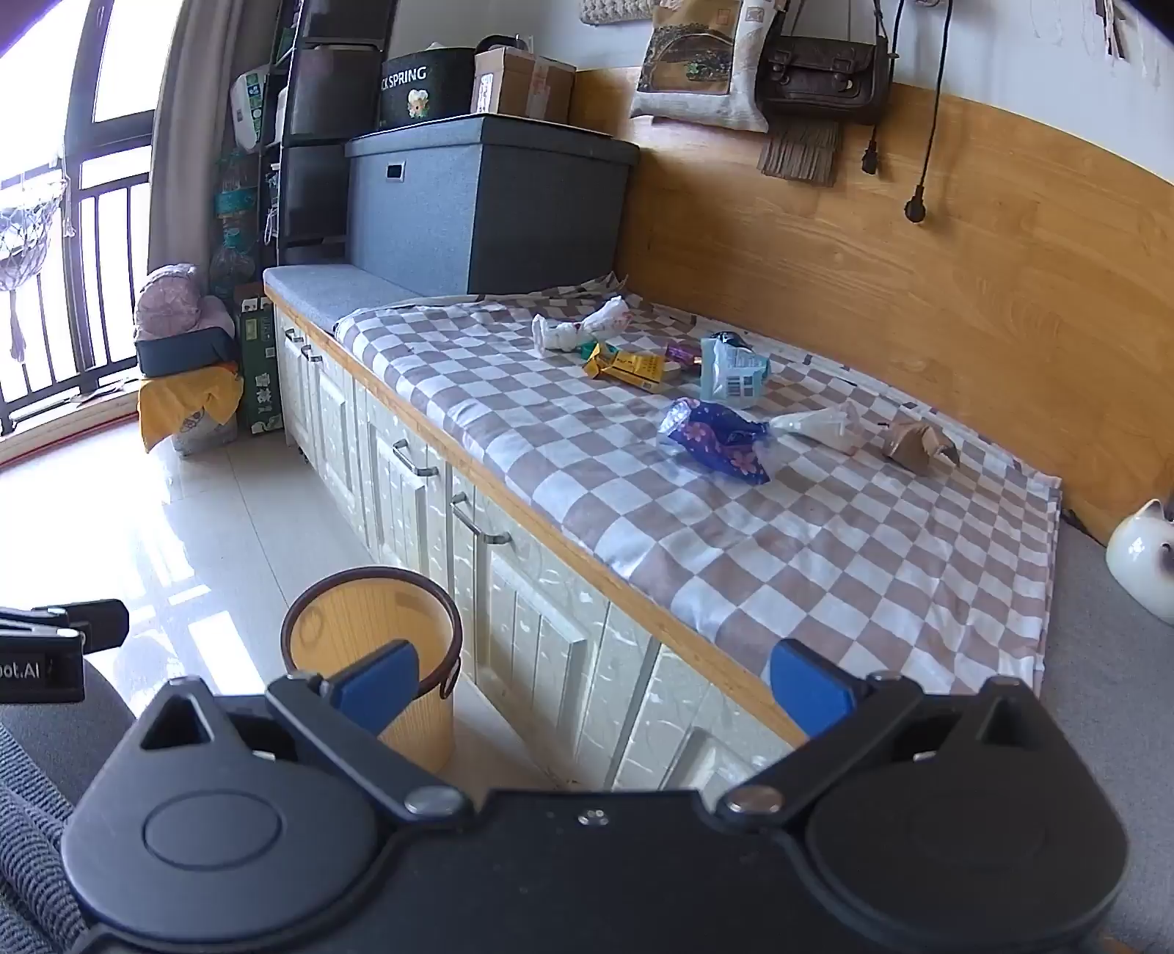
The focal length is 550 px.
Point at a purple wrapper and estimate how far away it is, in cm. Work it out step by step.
Location: (716, 441)
Edge pixels: (665, 414), (757, 455)
Size in pixels = √((757 - 665)² + (455 - 414)²) = 101 px
Physical size ≈ 9.7 cm
Distance from the camera = focal length × physical size / size in pixels = 550 × 9.7 / 101 = 52.8 cm
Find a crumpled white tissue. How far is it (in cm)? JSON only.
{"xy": [580, 331], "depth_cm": 75.7}
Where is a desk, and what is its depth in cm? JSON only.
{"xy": [514, 470], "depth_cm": 48.7}
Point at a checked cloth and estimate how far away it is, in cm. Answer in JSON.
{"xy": [844, 558], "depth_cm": 42.8}
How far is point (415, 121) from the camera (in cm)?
99.7
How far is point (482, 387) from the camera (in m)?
0.597
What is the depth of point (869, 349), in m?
0.776
